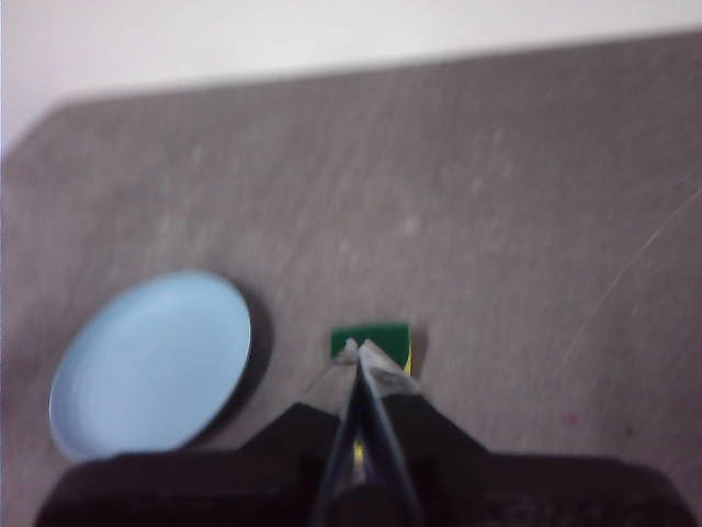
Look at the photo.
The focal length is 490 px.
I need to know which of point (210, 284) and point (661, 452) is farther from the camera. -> Point (210, 284)
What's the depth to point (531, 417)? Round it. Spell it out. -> Thirty-seven centimetres
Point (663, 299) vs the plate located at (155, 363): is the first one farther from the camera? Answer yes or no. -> No
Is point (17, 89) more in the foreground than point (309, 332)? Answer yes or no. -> No
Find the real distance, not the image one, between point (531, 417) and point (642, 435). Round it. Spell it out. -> Seven centimetres
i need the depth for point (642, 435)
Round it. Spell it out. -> Thirty-four centimetres
